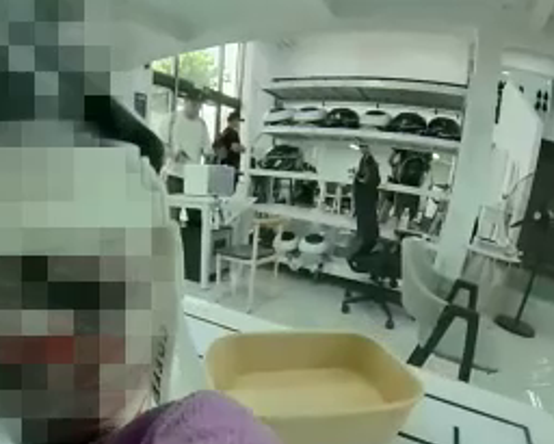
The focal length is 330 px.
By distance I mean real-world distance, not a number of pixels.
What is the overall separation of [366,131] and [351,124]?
204 mm

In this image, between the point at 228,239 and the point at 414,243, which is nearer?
the point at 414,243

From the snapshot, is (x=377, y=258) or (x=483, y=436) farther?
(x=377, y=258)

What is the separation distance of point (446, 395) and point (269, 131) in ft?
11.225

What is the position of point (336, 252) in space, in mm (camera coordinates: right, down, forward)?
(671, 324, 3742)

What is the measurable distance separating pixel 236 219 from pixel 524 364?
2848 millimetres

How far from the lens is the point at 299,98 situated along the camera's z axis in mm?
3752

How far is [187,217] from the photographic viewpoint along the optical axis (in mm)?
3304

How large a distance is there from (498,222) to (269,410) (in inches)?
223.44

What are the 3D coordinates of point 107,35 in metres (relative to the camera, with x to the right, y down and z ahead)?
(-2.230, -2.770, 4.264)

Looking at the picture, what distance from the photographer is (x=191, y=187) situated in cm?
307.6

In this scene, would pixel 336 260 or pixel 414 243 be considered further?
pixel 336 260

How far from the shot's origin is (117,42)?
4493mm

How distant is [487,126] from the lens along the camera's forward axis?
9.618 ft

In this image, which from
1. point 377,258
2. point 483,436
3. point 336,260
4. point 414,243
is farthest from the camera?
point 336,260

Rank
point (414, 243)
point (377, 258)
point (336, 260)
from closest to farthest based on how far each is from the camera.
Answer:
1. point (414, 243)
2. point (377, 258)
3. point (336, 260)

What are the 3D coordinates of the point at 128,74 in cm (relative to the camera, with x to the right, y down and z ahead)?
(-267.1, -294.1, 598.0)

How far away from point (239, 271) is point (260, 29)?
9.774ft

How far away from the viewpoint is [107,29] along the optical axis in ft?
13.347

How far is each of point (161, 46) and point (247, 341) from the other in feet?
17.632

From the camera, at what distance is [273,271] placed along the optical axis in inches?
142.48

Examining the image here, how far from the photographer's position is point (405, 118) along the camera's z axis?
10.176 ft

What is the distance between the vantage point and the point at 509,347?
248.2 cm
